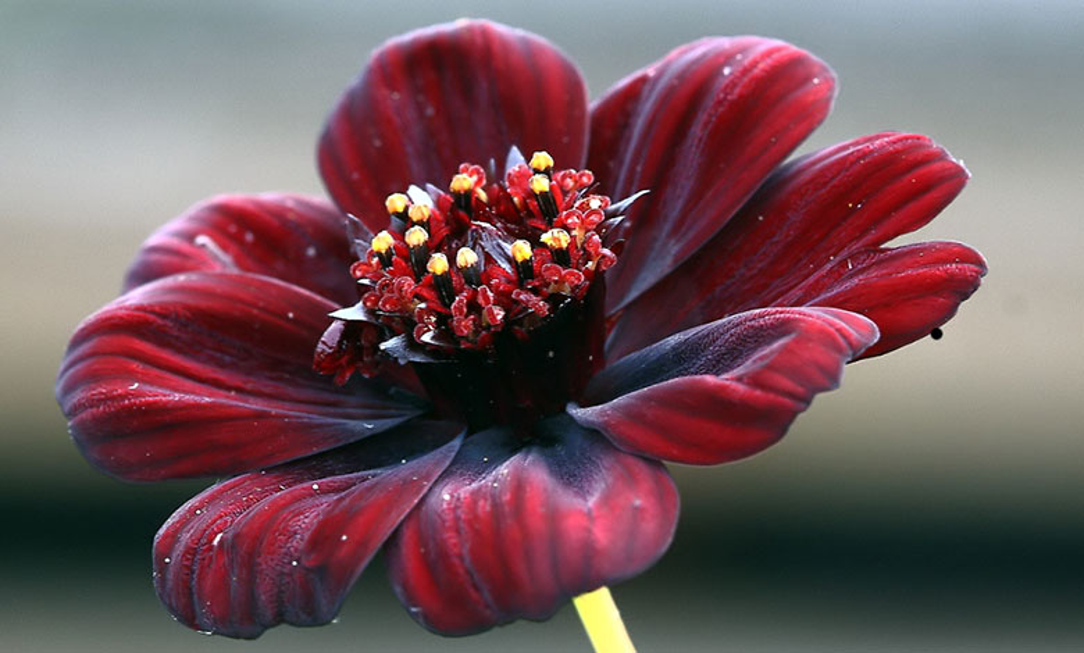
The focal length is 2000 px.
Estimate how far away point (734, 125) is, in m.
0.10
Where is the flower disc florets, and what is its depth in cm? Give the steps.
Position in the image: (480, 275)
Edges: (316, 353), (624, 203)
Apparent size = sqrt((624 - 316)^2 + (353 - 203)^2) = 343 px
True size ≈ 1.6 cm
Depth = focal length * true size / apparent size = 2000 * 1.6 / 343 = 9.3 cm
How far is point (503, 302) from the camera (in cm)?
9.2
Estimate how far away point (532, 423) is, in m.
0.09
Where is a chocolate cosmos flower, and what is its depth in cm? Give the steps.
Position in the image: (502, 327)
Edges: (113, 473), (947, 153)
Apparent size = sqrt((947 - 113)^2 + (473 - 153)^2) = 893 px
True size ≈ 4.2 cm
Depth = focal length * true size / apparent size = 2000 * 4.2 / 893 = 9.4 cm
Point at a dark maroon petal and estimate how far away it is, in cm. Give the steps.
Position in the image: (210, 381)
Edges: (60, 378), (419, 409)
Apparent size = sqrt((419 - 60)^2 + (409 - 378)^2) = 360 px
True size ≈ 1.7 cm
Depth = focal length * true size / apparent size = 2000 * 1.7 / 360 = 9.4 cm
